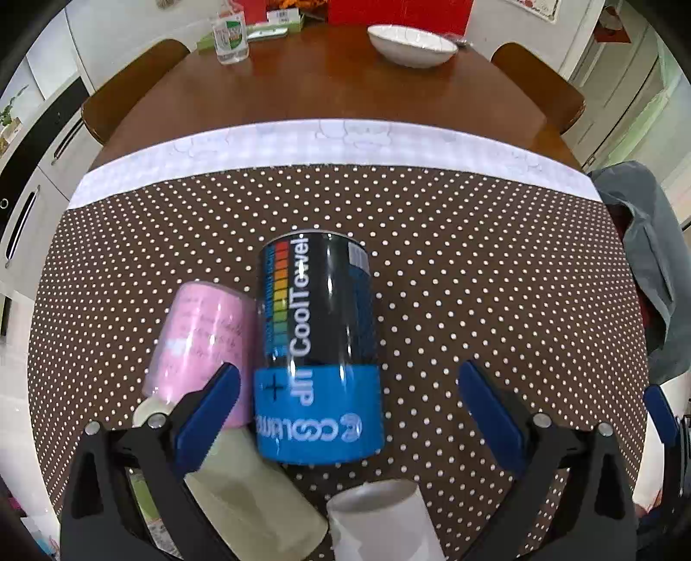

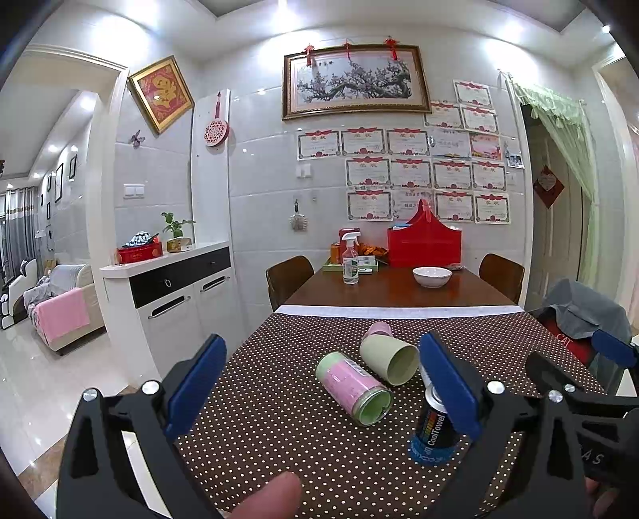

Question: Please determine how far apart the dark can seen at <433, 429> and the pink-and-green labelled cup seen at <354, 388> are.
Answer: around 14.2 centimetres

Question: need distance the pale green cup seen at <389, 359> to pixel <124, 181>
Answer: around 163.2 centimetres

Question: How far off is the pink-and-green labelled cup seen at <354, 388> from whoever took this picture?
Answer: around 33.2 centimetres

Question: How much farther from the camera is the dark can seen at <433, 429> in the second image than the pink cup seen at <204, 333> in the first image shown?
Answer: 9.3 centimetres

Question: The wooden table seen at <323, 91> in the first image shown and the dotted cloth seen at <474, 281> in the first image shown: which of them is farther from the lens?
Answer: the wooden table

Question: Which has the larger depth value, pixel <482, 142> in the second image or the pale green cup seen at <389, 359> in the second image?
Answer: pixel <482, 142> in the second image

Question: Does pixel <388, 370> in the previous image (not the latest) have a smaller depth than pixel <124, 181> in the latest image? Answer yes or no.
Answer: yes

